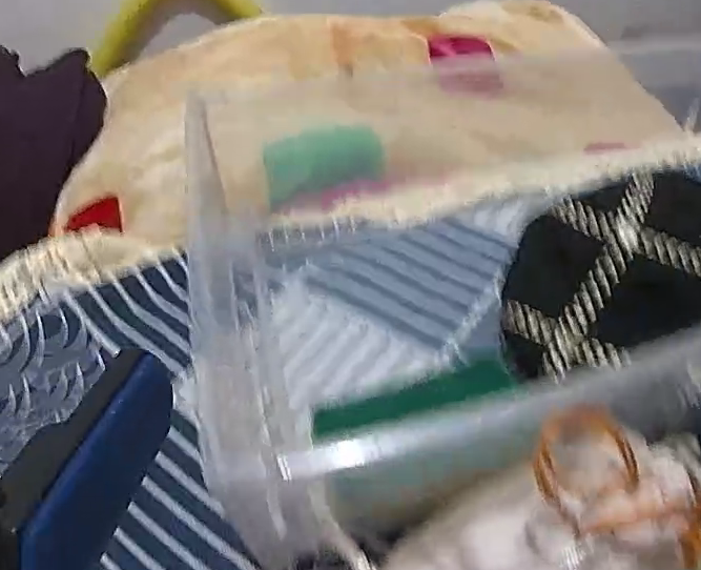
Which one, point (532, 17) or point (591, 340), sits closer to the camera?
point (591, 340)

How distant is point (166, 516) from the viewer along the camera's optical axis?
20.6 centimetres

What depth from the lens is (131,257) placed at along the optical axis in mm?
295

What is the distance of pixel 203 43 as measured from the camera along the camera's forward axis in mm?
741

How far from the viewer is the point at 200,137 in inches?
8.86

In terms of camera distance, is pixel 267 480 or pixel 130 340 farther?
pixel 130 340

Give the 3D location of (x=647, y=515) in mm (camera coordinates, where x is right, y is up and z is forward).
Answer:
(69, -59, 138)

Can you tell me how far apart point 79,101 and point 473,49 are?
19.50 inches

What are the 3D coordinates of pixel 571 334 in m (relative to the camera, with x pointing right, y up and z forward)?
(0.076, -0.019, 0.217)

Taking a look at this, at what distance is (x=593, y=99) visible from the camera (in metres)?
0.276

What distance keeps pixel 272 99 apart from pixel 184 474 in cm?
14.5

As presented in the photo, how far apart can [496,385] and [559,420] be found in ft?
0.151

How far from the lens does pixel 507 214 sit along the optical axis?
29.3 centimetres

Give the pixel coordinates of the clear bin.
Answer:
(251, 292)

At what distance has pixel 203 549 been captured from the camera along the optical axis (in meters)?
0.198

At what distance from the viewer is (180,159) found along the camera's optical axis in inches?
22.75

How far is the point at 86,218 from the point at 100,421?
536 mm

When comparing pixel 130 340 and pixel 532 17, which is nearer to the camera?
pixel 130 340
